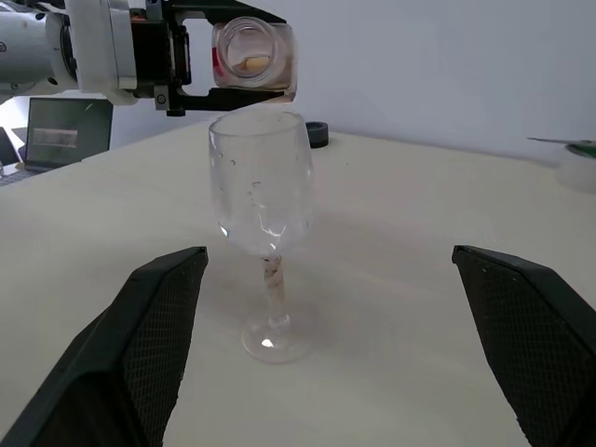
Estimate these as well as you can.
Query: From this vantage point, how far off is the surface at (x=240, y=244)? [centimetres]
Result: 24.2 cm.
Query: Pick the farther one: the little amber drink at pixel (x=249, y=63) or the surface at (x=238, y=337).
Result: The surface at (x=238, y=337).
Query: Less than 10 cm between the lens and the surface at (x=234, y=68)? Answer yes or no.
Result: No.
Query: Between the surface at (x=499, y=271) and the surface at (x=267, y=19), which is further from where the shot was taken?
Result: The surface at (x=267, y=19).
